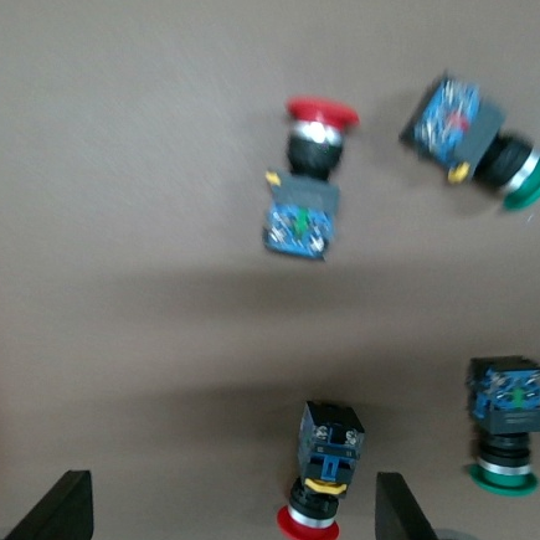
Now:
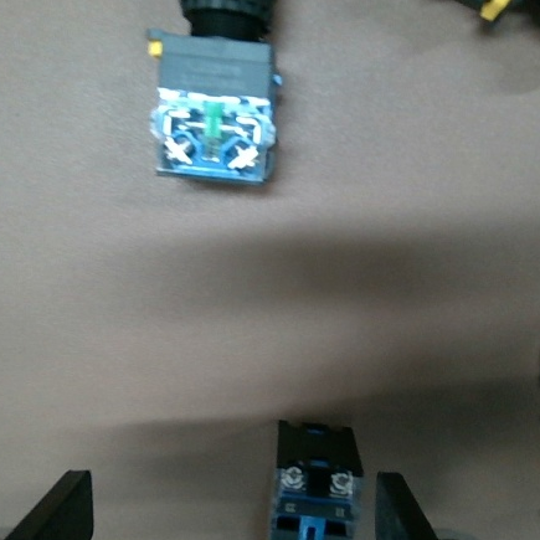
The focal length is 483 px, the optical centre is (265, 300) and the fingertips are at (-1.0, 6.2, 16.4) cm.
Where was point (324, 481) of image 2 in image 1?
[341, 435]
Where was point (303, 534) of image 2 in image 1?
[325, 467]
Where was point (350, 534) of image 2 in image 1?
[352, 468]
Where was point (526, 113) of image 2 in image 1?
[467, 227]
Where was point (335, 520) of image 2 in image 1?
[345, 459]
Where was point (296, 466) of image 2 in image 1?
[324, 425]
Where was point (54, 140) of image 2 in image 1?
[189, 216]
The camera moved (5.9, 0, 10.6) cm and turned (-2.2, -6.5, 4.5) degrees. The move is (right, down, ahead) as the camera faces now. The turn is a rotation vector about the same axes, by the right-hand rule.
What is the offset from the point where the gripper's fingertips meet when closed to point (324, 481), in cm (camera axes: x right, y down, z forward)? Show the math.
In image 1: (341, 435)
Lens distortion: small
Without the rotation = (341, 435) rotated by (2.2, 6.5, -4.5) degrees = (407, 410)
Shift in x = 407 - 324 = 83 px
Pixels from centre = 407 - 265 = 142 px
Depth = (focal length · move right - pixels from centre · move ahead) / shift = (483 · 5.9 - 142 · 10.6) / 83 = (2849.7 - 1505.2) / 83 = 1344.5 / 83 = 16.2 cm
Right of the camera = (x - centre x) · depth / focal length = (324 - 265) · 16.2 / 483 = 2.0 cm
Down from the camera = (y - centre y) · depth / focal length = (481 - 300) · 16.2 / 483 = 6.1 cm
From the fingertips = (right, down, depth) - fingertips = (2.0, 6.1, 16.2) - (-1.0, 6.2, 16.4) = (3.0, -0.1, -0.2) cm
Would closing now pinch that exact spot? maybe
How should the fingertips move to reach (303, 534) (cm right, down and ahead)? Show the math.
In image 1: (325, 467)
Lens distortion: small
Without the rotation = (325, 467) rotated by (2.2, 6.5, -4.5) degrees = (393, 443)
Shift in y = 443 - 534 = -91 px
Pixels from centre = 443 - 300 = 143 px
Depth = (focal length · move down - pixels from centre · move ahead) / shift = (483 · 0 - 143 · 10.6) / (-91) = (0 - 1515.8) / (-91) = -1515.8 / (-91) = 16.7 cm
Right of the camera = (x - centre x) · depth / focal length = (303 - 265) · 16.7 / 483 = 1.3 cm
Down from the camera = (y - centre y) · depth / focal length = (534 - 300) · 16.7 / 483 = 8.1 cm
From the fingertips = (right, down, depth) - fingertips = (1.3, 8.1, 16.7) - (-1.0, 6.2, 16.4) = (2.3, 1.9, 0.3) cm
Would closing now pinch that exact spot? no
